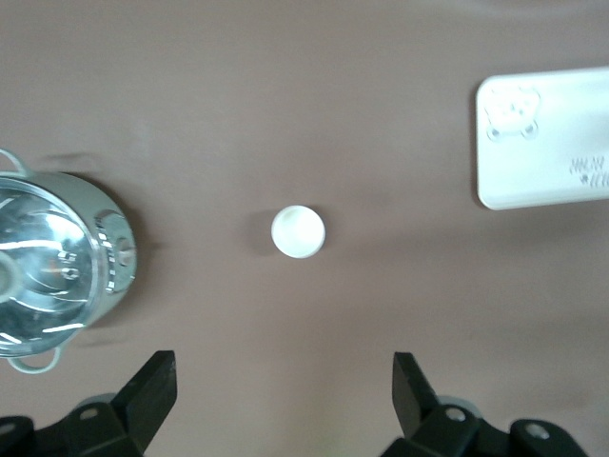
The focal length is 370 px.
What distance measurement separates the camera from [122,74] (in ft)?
1.869

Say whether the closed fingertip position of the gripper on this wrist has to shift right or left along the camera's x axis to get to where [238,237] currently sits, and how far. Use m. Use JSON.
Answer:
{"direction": "left", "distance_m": 0.107}

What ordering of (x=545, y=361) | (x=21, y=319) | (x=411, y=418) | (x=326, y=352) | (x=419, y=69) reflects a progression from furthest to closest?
(x=545, y=361) → (x=326, y=352) → (x=419, y=69) → (x=21, y=319) → (x=411, y=418)

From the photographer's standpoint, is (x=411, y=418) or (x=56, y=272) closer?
(x=411, y=418)

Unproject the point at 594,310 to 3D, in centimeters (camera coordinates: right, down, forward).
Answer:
(55.5, 15.1, 70.8)

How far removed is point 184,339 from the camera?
0.646 meters

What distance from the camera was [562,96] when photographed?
24.87 inches

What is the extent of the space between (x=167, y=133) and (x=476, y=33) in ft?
1.747

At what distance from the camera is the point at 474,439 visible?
0.317 ft

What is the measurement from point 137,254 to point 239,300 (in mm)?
187

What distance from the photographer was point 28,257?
1.753ft

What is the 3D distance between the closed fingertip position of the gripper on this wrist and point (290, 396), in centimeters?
56.9

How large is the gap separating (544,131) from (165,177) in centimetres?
65.4

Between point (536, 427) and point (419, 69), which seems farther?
point (419, 69)

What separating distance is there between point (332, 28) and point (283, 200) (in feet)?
0.941

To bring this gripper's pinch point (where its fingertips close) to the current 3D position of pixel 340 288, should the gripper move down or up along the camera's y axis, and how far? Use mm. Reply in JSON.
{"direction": "down", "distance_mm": 36}

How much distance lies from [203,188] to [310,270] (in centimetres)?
22.9

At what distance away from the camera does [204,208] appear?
2.012 ft

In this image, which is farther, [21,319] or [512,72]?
[512,72]

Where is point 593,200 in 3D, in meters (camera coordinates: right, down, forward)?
(0.525, -0.059, 0.671)

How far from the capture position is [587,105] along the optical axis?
2.093 ft

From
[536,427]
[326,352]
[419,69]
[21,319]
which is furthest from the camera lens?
[326,352]

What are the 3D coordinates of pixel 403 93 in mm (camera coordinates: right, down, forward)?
(161, -231, 612)

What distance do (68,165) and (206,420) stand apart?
19.70 inches

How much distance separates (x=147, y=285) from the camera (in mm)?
625

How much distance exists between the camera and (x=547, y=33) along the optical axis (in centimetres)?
61.6

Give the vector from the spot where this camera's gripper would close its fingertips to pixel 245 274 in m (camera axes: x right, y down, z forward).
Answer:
(-0.096, 0.010, 0.473)
